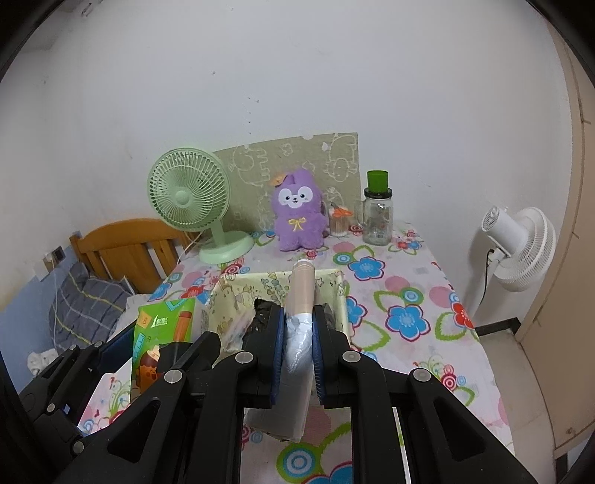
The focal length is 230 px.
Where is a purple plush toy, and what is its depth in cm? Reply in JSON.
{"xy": [300, 224], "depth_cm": 57.5}
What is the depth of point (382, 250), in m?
0.543
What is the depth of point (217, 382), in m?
0.063
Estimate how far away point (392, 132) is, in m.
0.540
